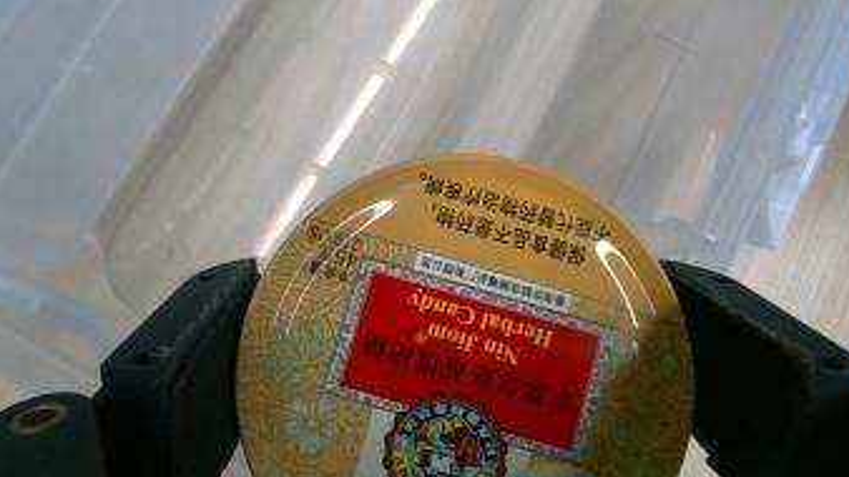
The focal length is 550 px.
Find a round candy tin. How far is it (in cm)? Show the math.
Pixel: (463, 370)
Opposite edges: (239, 359), (689, 354)
Size in pixels = sqrt((689 - 239)^2 + (359 - 354)^2) = 450 px
Physical size ≈ 6.7 cm
Distance from the camera = focal length * physical size / size in pixels = 550 * 6.7 / 450 = 8.2 cm
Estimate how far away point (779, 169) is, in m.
0.132
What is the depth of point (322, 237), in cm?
8.2
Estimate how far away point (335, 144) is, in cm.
23.3
